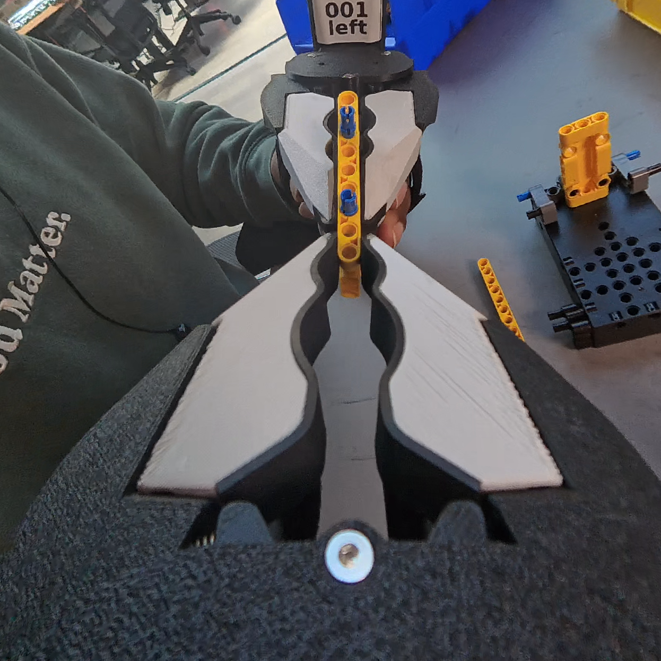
Of the surface at (73, 346) and the black plate located at (627, 268), the camera is closer to the black plate located at (627, 268).
In camera coordinates, the surface at (244, 350) has a depth of 90 millimeters.
The range from the camera to the surface at (157, 26) is 3109 millimeters.
